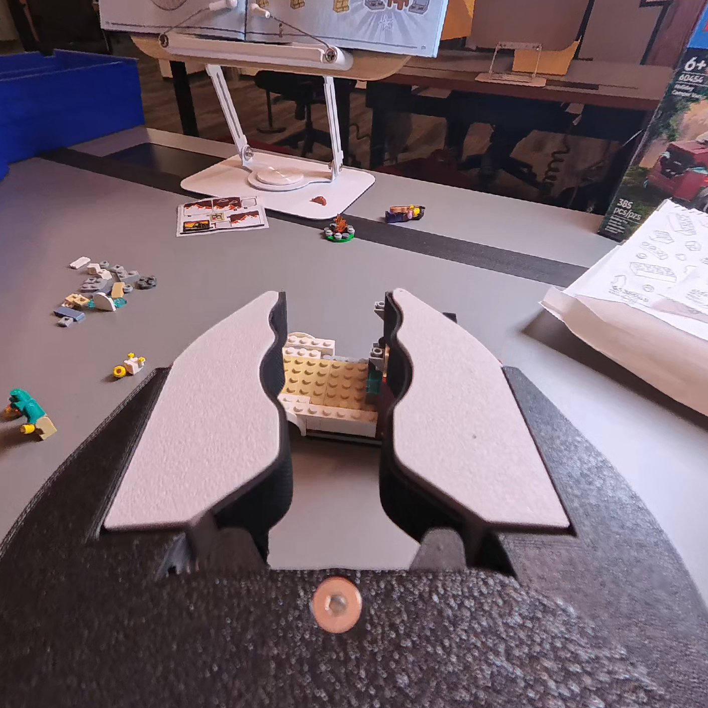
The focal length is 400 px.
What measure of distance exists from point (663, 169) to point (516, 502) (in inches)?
18.15

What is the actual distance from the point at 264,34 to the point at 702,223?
42.8 centimetres

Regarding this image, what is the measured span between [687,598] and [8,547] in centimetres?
9.5

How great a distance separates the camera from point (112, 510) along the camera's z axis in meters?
0.07

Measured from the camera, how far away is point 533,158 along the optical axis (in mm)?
2629

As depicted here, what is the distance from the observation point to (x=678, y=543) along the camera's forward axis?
0.706ft

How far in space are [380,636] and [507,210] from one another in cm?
52.4

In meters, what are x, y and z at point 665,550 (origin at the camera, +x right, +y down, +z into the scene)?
(0.045, 0.028, 0.064)

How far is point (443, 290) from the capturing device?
1.187 feet

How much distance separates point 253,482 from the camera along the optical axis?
0.07 metres

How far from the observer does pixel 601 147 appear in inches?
63.13

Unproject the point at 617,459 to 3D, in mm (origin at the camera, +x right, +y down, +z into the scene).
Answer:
(152, 58, 248)

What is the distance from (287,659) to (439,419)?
47 mm

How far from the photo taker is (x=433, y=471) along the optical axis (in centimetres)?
7.3

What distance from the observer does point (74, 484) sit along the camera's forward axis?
0.223ft

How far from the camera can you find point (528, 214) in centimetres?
48.4

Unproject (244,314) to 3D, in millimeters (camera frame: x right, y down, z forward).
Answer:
(-31, -12, 111)
